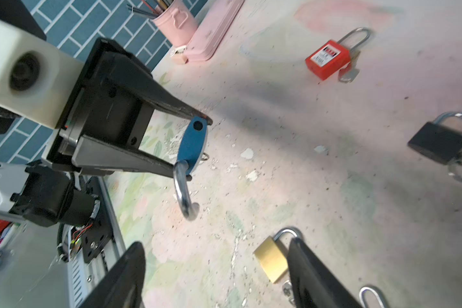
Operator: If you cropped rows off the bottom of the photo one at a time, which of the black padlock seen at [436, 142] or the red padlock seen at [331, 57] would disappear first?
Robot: the black padlock
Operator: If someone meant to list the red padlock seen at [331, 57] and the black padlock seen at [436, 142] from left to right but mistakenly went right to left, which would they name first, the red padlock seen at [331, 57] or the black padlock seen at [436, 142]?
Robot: the black padlock
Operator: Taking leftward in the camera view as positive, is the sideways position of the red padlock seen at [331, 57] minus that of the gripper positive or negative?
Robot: negative
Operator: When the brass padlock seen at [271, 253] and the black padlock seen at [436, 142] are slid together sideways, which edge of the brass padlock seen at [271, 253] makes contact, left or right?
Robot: right
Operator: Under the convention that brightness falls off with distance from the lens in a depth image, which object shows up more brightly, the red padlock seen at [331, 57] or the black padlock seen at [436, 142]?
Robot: the black padlock
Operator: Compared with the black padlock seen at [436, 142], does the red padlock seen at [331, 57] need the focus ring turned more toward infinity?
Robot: yes
